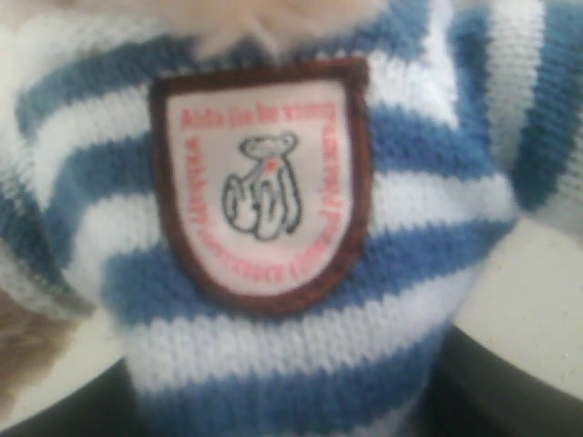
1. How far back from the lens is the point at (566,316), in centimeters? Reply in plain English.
The distance from the camera to the point at (566,316) is 21.5 centimeters.
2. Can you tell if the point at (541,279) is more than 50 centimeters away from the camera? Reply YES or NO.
NO
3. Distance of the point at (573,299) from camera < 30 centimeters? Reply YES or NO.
YES
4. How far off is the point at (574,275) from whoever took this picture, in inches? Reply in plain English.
The estimated depth of the point at (574,275) from the camera is 8.4 inches.
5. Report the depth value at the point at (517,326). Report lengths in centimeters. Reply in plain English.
Seen from the camera, the point at (517,326) lies at a depth of 21.9 centimeters.
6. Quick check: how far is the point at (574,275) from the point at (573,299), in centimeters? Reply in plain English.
The distance separating the point at (574,275) and the point at (573,299) is roughly 1.2 centimeters.
